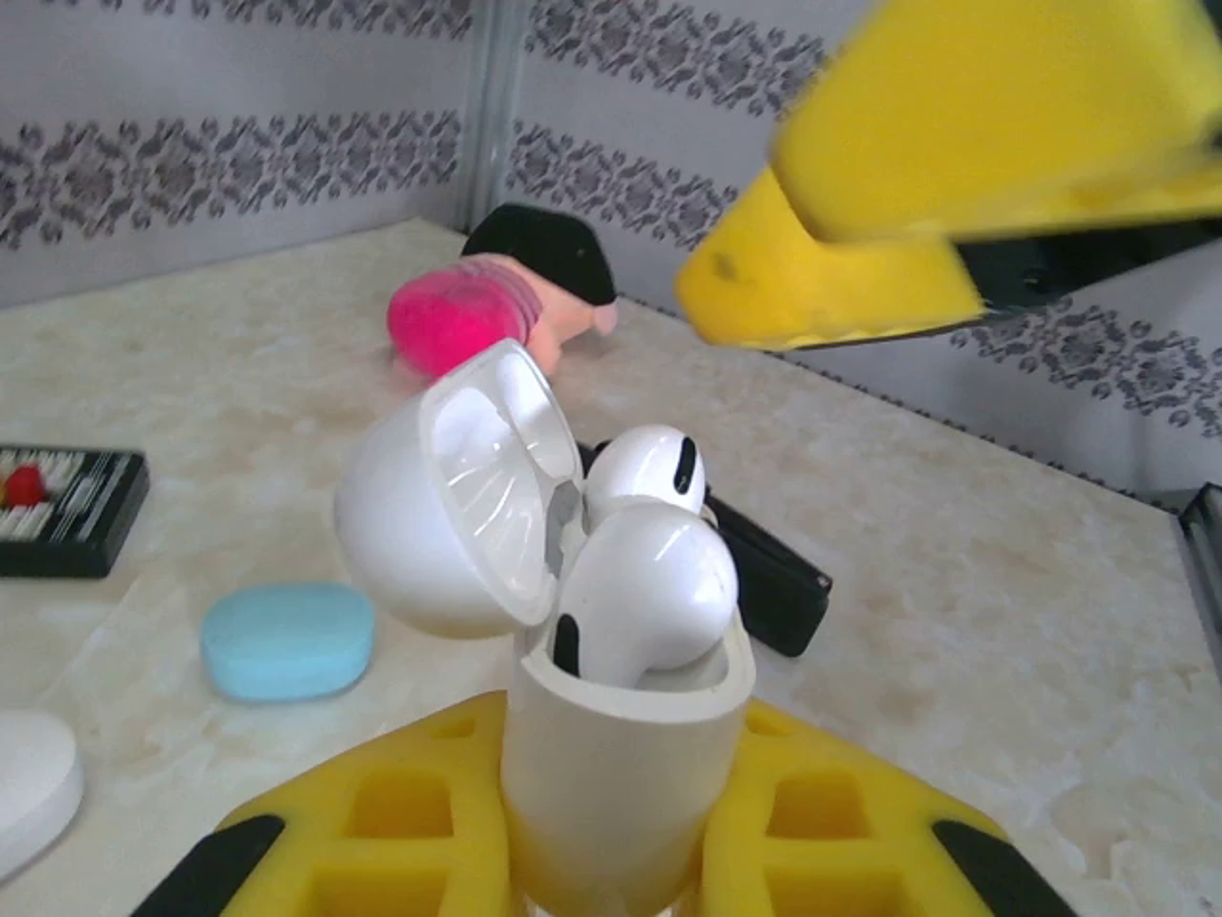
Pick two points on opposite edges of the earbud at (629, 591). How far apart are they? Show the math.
Physical size ≈ 1.4 cm
Edges: (566, 576), (729, 617)
Size in the image = √((729 - 566)² + (617 - 576)²) = 168 px
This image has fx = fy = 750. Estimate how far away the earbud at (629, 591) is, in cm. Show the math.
Depth = focal length × physical size / size in the image = 750 × 1.4 / 168 = 6.2 cm
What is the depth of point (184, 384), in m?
0.427
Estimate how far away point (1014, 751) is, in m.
0.322
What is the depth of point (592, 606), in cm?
6.4
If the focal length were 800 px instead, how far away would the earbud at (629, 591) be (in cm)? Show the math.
Depth = focal length × physical size / size in the image = 800 × 1.4 / 168 = 6.7 cm
